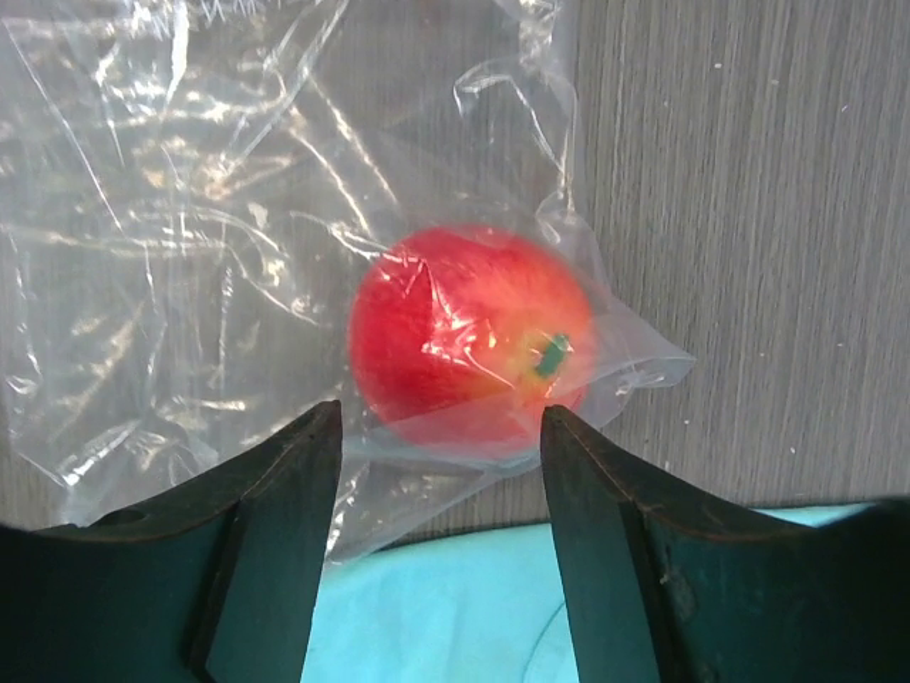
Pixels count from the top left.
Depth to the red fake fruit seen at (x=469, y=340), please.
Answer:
I'd estimate 0.157 m.
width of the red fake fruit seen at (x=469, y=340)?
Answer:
I'd say 0.076 m.
